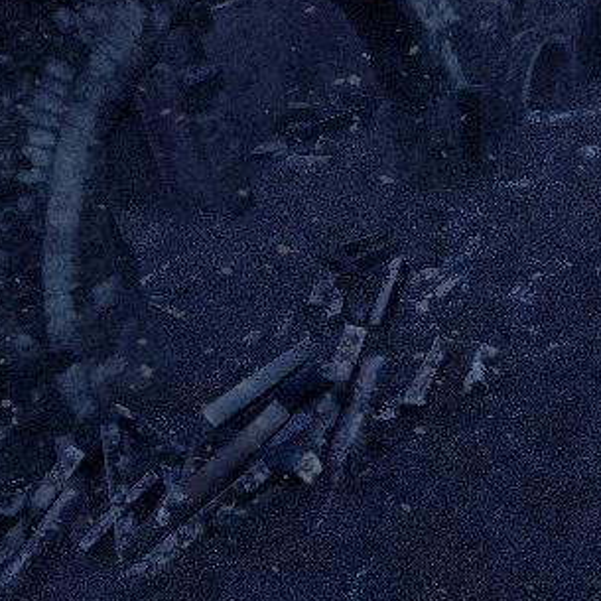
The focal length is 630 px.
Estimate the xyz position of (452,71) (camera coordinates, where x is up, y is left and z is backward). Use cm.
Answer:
(293, -195, -820)

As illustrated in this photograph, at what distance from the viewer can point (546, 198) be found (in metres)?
7.86

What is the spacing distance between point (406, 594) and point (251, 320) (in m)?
3.74

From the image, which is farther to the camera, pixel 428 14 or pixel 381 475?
pixel 428 14

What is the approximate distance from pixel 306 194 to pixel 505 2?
370 cm

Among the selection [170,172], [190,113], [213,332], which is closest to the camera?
[213,332]

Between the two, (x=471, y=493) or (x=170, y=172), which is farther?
(x=170, y=172)

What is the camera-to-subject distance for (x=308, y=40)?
1248 cm

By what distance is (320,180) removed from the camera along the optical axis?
31.9ft

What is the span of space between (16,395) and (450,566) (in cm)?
368

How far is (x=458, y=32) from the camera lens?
26.4ft

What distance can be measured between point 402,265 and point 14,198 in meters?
4.11

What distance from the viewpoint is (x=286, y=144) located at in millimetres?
11664

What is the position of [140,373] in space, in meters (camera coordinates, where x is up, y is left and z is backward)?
(-0.71, 1.55, -6.10)

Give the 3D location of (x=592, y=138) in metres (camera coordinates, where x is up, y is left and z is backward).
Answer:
(2.34, -4.25, -9.26)

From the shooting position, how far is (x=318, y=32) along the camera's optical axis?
1231 centimetres

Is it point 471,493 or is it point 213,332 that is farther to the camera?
point 213,332

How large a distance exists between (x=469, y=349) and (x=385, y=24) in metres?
4.18

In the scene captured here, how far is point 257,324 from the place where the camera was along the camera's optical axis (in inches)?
266

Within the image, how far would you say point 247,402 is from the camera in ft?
18.7

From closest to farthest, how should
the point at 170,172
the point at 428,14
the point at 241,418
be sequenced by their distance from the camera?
the point at 241,418 < the point at 428,14 < the point at 170,172

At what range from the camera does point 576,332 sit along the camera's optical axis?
19.7 feet

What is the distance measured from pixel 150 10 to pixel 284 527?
4.17 meters
